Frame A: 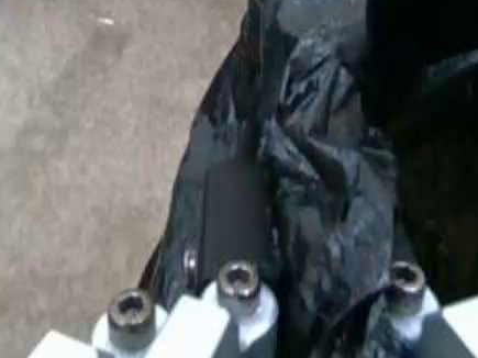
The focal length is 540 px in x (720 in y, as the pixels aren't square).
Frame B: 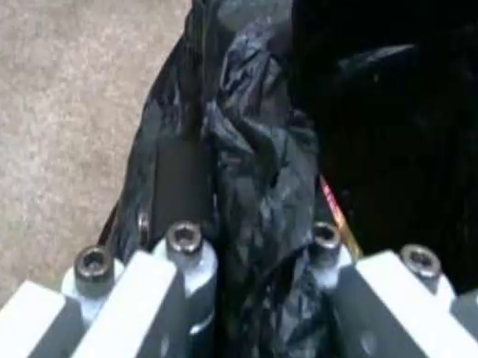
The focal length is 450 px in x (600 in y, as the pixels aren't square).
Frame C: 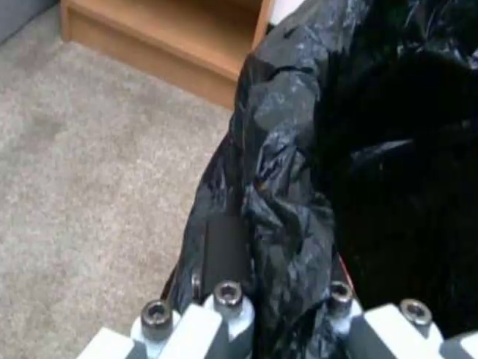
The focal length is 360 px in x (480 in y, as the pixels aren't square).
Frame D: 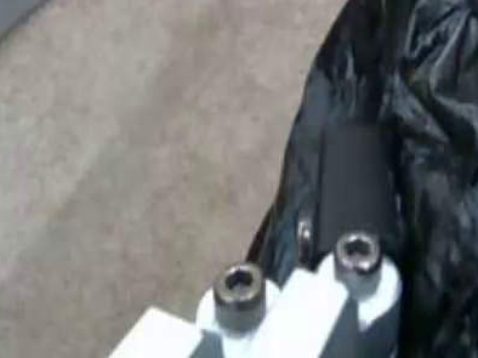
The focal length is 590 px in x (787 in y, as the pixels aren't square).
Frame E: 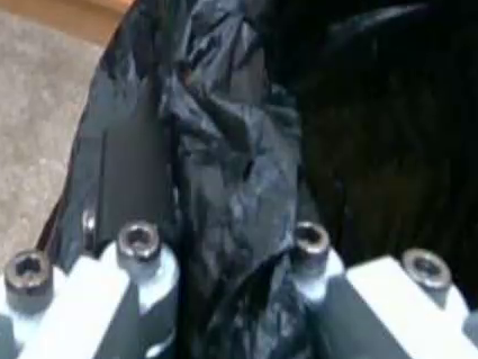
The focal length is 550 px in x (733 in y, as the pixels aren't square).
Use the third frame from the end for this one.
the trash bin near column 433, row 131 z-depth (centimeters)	20
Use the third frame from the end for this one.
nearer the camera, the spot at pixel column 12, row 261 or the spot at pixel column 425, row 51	spot at pixel column 425, row 51
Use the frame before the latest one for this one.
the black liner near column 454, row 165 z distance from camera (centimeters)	10
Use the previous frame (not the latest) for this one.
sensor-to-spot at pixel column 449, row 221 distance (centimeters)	10
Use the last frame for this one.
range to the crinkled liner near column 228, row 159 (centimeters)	11
